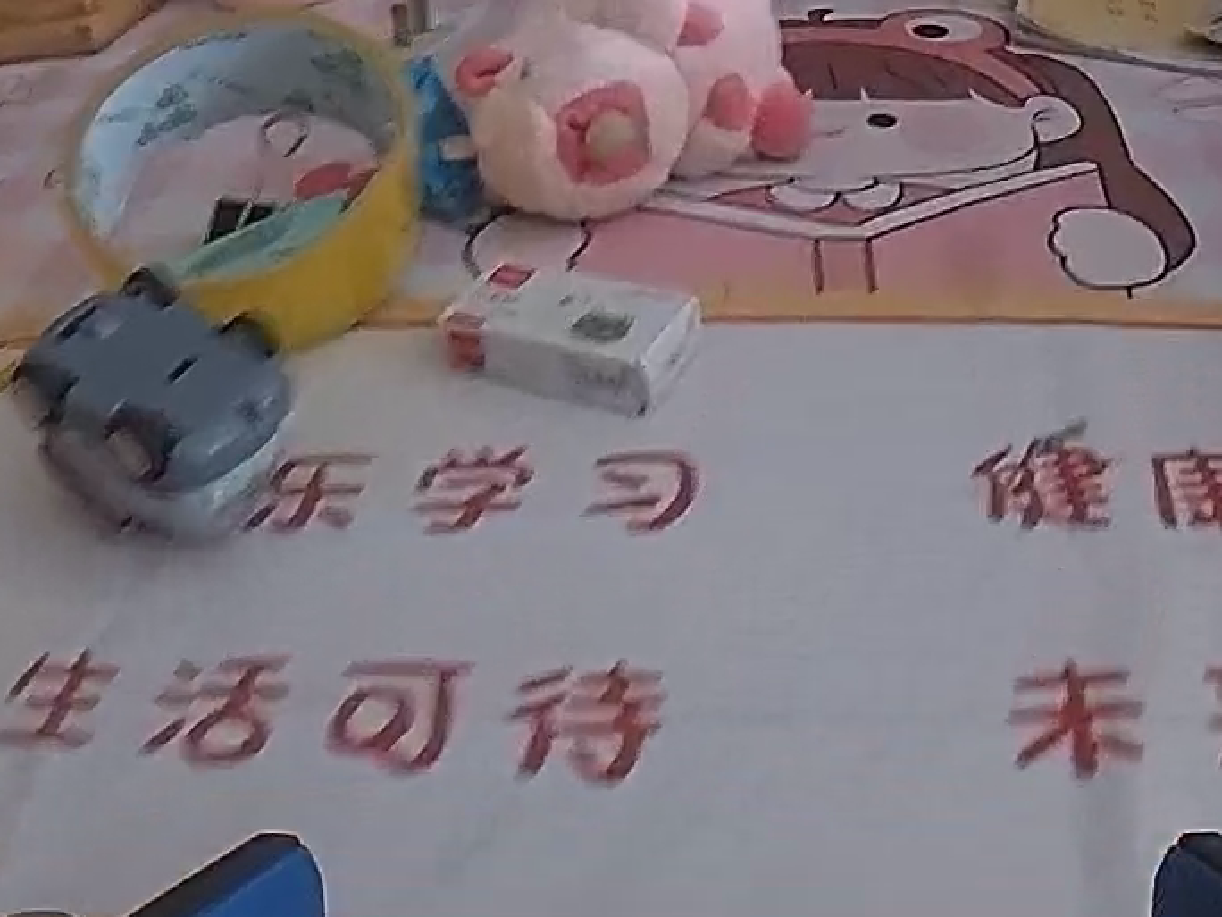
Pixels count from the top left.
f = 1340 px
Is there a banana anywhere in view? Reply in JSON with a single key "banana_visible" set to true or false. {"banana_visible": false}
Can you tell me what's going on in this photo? A roll of yellow tape, an overturned toy car, a small white box and a pink and white plush toy sit on a surface decorated with a cartoon drawing and red Chinese characters.
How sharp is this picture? It's fairly soft, with noticeable blur and ghosting around the objects and lettering.
Give an estimate of the overall length of the small white box located at <570, 349>. Answer in cm. 6.0 centimeters
In this picture, how far from the camera is the object located at <629, 86>, in cm? 34.7 centimeters
